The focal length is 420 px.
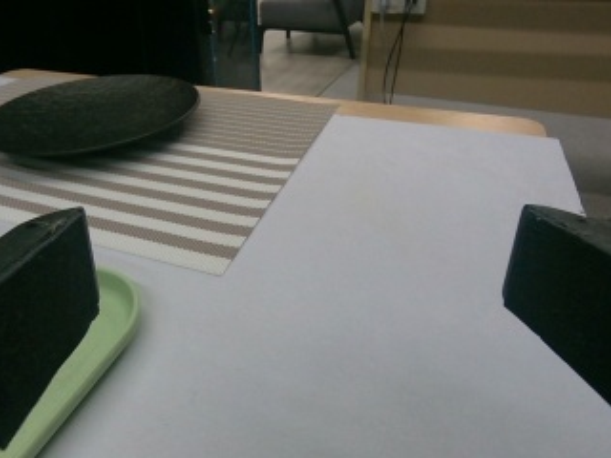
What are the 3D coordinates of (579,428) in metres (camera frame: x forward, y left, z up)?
(0.171, -0.107, -0.078)

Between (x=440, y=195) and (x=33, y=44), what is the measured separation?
1.341 metres

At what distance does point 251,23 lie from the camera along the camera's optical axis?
1.989 meters

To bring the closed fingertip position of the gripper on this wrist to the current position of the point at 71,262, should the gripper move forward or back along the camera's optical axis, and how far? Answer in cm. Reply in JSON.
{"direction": "back", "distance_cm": 3.6}

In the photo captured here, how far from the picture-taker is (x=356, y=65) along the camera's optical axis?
3.106 metres

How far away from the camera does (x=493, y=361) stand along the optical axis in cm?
19.5

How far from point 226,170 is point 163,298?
0.474 feet

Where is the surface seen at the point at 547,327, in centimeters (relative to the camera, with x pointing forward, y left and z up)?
(8.6, -4.8, -2.0)

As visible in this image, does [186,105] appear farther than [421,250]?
Yes

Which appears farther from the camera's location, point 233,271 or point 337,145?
point 337,145

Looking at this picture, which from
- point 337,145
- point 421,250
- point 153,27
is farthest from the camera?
point 153,27

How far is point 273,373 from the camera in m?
0.188

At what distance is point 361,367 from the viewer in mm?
192

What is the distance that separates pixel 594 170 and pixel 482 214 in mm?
1858

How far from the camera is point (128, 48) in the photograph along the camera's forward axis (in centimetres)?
135.8

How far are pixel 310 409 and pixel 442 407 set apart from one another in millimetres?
55

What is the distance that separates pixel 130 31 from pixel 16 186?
4.085ft

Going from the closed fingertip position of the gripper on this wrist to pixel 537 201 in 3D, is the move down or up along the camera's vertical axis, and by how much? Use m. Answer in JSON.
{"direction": "up", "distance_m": 0.026}

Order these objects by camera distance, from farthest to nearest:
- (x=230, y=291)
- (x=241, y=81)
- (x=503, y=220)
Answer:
(x=241, y=81)
(x=503, y=220)
(x=230, y=291)

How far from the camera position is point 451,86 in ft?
4.769

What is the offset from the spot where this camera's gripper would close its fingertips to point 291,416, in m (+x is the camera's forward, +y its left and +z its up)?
(0.058, 0.005, -0.071)

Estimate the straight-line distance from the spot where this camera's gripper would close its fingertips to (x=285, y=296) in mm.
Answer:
118

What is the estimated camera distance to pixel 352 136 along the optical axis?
395mm

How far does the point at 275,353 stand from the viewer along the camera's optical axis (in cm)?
19.6

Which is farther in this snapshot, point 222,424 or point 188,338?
point 188,338

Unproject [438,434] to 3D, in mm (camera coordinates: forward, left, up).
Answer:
(167, -52, -81)

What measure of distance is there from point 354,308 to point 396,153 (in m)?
0.187
